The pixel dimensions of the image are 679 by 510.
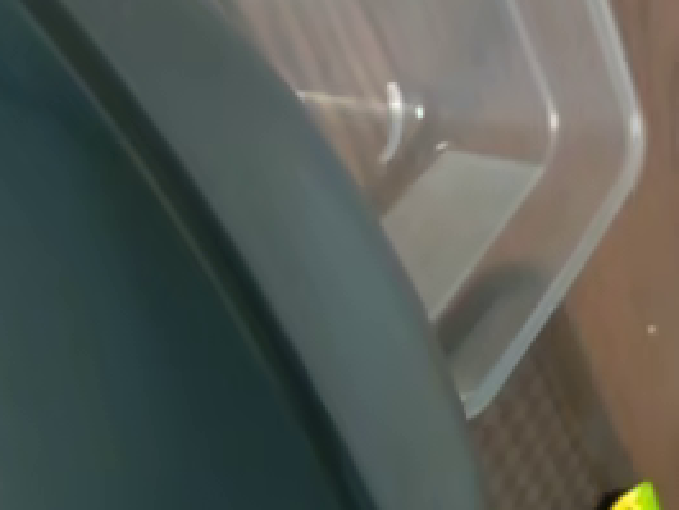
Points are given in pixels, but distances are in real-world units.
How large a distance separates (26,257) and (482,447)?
1.055 feet

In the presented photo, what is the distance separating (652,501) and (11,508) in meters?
0.475

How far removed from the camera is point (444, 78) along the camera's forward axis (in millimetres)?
328

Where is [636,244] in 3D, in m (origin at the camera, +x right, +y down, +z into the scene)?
(0.181, -0.006, 0.486)

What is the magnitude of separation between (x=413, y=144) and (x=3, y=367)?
0.235 m

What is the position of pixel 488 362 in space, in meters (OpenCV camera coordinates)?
(0.046, 0.033, 0.252)

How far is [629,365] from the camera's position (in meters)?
0.501

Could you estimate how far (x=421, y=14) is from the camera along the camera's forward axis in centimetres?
31.2

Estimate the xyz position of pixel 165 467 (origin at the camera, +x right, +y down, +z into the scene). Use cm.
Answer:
(-2.4, 3.1, 12.4)

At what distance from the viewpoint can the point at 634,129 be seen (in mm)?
282

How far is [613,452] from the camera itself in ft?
1.645

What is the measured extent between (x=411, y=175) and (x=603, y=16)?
0.354ft

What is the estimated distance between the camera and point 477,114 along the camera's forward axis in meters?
0.326

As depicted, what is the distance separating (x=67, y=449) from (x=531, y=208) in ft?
0.663

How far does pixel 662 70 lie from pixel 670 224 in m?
0.099

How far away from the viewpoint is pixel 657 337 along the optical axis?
0.523 m

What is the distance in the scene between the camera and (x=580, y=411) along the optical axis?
1.529ft

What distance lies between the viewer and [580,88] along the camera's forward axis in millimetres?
285
